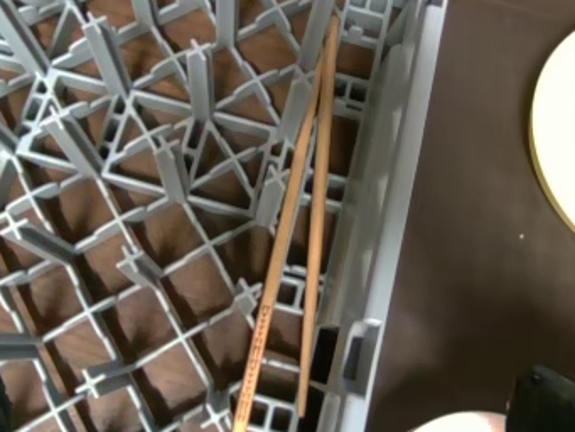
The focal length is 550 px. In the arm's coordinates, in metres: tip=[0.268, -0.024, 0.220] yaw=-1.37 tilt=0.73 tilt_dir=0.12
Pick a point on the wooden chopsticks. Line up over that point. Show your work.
Wooden chopsticks: pixel (284, 238)
Spot straight below the gripper: (219, 368)
Error right in the picture ≈ 0.035 m
Error up in the picture ≈ 0.071 m
Picture right, in the arm's axes = (cos(yaw), sin(yaw)) = (cos(-1.37), sin(-1.37)) = (0.199, -0.980)
Picture up, in the arm's axes = (-sin(yaw), cos(yaw)) = (0.980, 0.199)
Move = error right · picture right + error up · picture up = 0.035 · (0.199, -0.980) + 0.071 · (0.980, 0.199) = (0.077, -0.020) m
Goal = tip + move = (0.268, -0.024) + (0.077, -0.020) = (0.345, -0.044) m
Distance to move = √(0.077² + (-0.020)²) = 0.080 m
Lined up already (within 0.02 m)? 0.080 ≥ 0.02, so no
